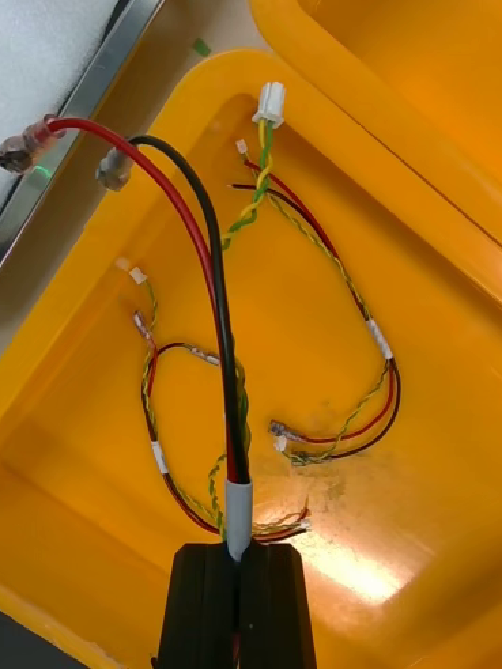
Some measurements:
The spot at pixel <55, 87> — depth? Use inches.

Roughly 9.4 in

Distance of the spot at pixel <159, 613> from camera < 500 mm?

Yes

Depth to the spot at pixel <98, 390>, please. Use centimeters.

Roughly 30.8 cm

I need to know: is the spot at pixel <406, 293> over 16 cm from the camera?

Yes

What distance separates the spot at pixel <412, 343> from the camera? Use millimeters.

Roughly 276 mm

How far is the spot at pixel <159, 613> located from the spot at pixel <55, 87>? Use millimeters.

Roughly 303 mm

